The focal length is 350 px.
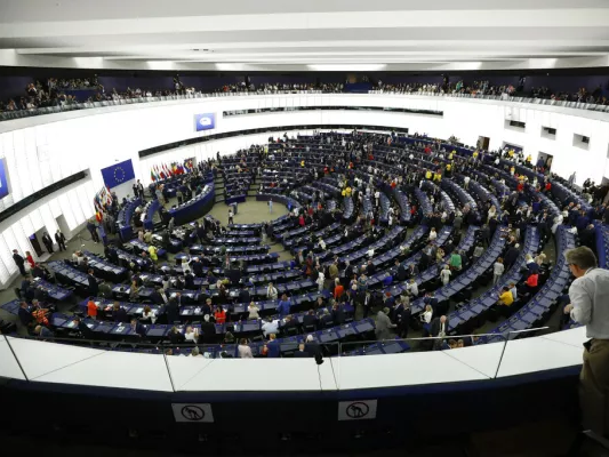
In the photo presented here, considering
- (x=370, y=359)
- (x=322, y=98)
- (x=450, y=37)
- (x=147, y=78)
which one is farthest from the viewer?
(x=322, y=98)

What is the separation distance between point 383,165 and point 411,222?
899 cm

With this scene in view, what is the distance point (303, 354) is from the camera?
6247mm

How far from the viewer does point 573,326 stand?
6.08 m

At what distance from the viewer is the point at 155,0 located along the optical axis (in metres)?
6.39

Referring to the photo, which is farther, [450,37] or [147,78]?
[147,78]

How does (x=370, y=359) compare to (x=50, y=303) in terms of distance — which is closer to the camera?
(x=370, y=359)

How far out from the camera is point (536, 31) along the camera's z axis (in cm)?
809

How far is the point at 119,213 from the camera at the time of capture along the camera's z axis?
750 inches

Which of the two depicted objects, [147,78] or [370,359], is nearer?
[370,359]

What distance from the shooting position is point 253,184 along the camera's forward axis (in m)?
25.6

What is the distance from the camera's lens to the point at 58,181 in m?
17.9

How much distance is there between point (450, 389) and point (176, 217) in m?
18.7

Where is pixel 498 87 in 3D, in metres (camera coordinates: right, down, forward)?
(15.55, -11.28, 27.60)

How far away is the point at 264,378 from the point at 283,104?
33425 millimetres

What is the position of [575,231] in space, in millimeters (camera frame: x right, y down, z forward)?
(9513, 102, 12013)

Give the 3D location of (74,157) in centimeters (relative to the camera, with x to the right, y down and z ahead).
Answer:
(-1189, -370, 1873)

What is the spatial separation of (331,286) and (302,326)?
2.71 m

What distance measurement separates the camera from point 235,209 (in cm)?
2171

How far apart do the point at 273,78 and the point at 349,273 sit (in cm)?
2956

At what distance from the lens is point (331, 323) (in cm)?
937

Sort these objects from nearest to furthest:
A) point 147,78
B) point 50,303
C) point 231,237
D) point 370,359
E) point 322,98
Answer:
point 370,359
point 50,303
point 231,237
point 147,78
point 322,98

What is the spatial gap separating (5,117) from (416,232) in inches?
669
